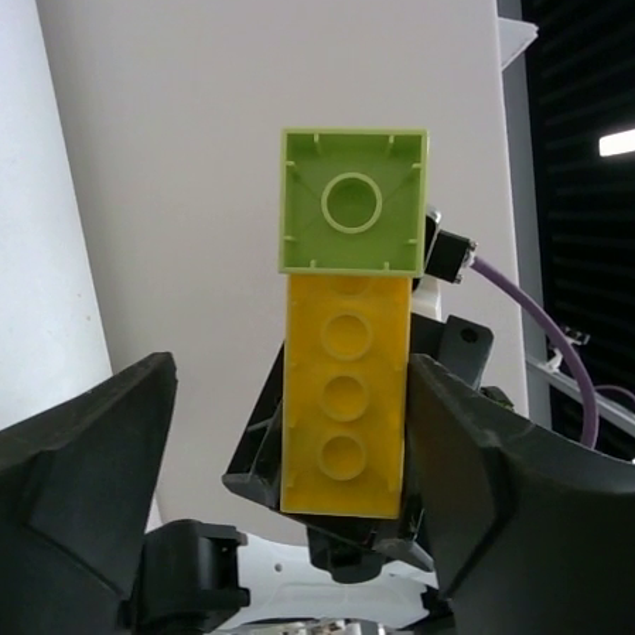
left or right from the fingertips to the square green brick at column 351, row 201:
right
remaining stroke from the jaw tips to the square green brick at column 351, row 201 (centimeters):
1.5
